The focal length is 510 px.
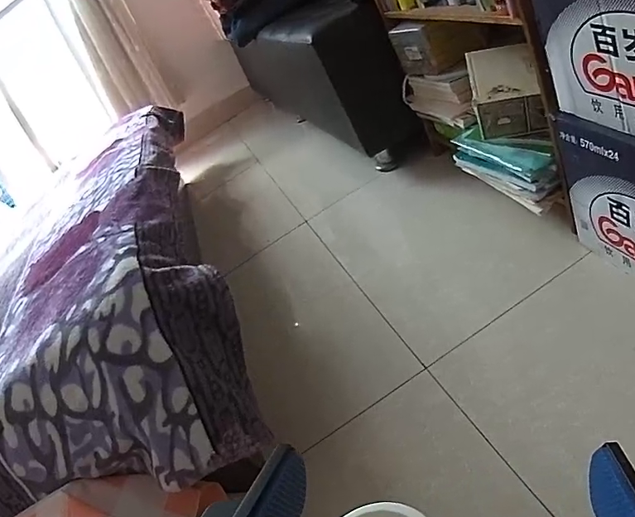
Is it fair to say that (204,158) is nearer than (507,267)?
No

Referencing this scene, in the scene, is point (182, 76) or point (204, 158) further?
point (182, 76)

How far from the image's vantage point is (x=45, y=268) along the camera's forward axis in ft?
2.44

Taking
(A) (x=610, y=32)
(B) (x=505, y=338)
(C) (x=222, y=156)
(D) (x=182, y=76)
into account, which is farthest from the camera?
(D) (x=182, y=76)

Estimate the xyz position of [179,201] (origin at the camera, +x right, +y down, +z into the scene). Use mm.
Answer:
(-261, -108, 930)

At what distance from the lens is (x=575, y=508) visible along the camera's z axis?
44.8 cm

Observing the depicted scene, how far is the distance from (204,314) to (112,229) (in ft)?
0.79

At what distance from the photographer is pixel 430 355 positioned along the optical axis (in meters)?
0.72

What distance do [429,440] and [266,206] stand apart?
0.91m

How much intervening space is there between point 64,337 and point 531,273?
66.2 centimetres

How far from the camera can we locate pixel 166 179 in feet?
3.11

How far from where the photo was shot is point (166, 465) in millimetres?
498

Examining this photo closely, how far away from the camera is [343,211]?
1.17 metres

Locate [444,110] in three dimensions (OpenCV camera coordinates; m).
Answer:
(0.239, -0.299, 0.970)

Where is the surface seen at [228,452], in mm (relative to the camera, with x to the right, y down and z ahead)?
(-109, 213, 547)

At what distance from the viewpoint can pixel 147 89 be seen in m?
2.20

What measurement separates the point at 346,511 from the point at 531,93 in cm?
64.8

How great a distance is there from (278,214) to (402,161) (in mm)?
342

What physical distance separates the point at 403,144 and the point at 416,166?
0.06 meters

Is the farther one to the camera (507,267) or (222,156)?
(222,156)

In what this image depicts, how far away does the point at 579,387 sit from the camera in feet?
1.83

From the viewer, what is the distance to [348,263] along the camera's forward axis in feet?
3.27

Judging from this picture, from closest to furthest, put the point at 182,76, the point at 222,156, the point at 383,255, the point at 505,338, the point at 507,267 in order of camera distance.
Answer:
the point at 505,338 → the point at 507,267 → the point at 383,255 → the point at 222,156 → the point at 182,76
